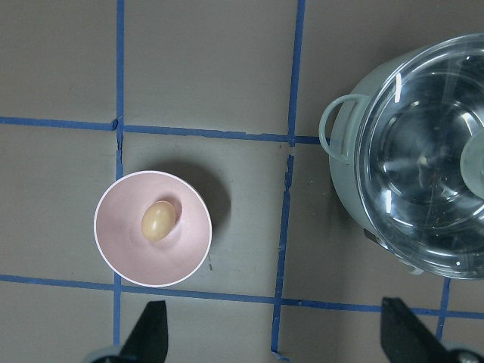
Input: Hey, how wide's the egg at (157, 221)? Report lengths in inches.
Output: 1.8
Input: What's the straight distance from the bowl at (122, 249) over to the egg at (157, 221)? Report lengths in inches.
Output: 2.4
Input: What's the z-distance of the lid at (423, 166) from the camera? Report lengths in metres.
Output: 0.446
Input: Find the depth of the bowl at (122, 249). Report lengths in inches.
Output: 18.6
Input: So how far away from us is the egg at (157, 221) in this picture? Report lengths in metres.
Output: 0.476
